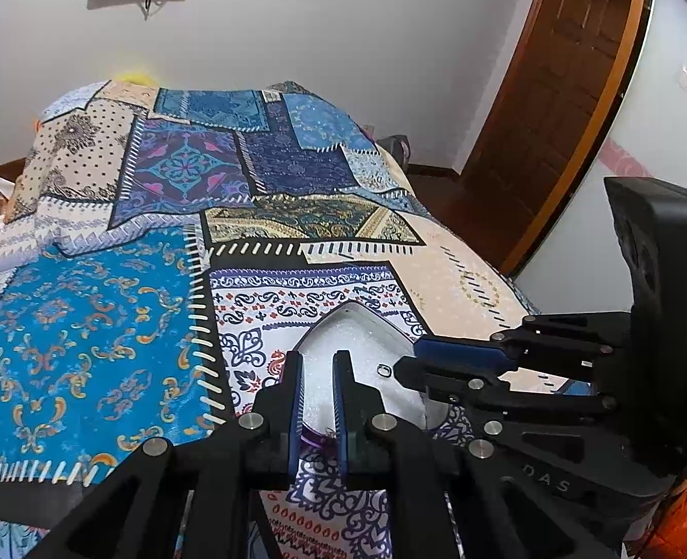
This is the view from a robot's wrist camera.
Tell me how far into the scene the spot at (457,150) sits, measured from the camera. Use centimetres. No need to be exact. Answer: Roughly 203 cm from the viewpoint.
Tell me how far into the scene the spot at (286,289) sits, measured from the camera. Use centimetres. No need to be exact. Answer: Roughly 24 cm from the viewpoint.
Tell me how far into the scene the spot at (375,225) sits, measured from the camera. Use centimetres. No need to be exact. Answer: Roughly 35 cm from the viewpoint.
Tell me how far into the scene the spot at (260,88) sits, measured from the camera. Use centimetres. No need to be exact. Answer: Roughly 118 cm from the viewpoint.
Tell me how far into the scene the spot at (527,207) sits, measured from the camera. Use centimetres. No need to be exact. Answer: Roughly 162 cm from the viewpoint.
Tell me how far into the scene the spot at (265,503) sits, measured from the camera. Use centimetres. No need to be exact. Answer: Roughly 13 cm from the viewpoint.
